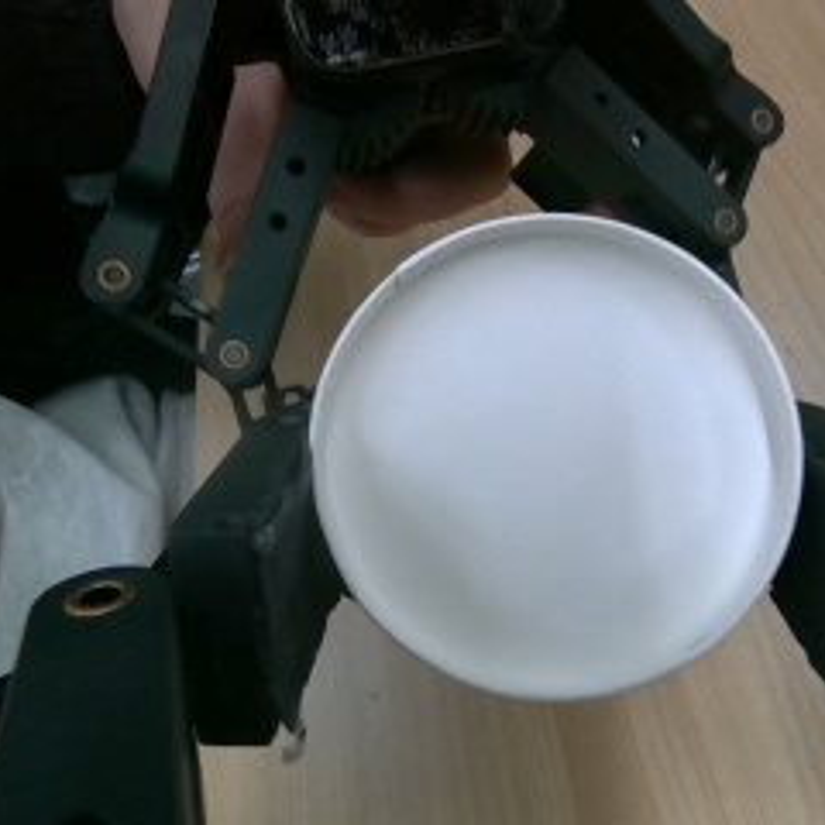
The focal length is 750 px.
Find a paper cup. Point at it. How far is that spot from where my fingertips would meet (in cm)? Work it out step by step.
Where the fingertips would meet: at (545, 455), depth: about 11.2 cm
Paper cup: at (555, 438), depth: about 8.3 cm
Forward = object depth - fingertip depth = 8.3 - 11.2 = -2.9 cm
Right of the fingertips: about -0.1 cm
Down from the fingertips: about -0.4 cm
Distance = sqrt(forward^2 + right^2 + down^2) = sqrt((-2.9)^2 + (-0.1)^2 + (-0.4)^2) = 2.9 cm
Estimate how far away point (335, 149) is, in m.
0.129
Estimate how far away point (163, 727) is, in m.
0.054
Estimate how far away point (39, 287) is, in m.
0.318
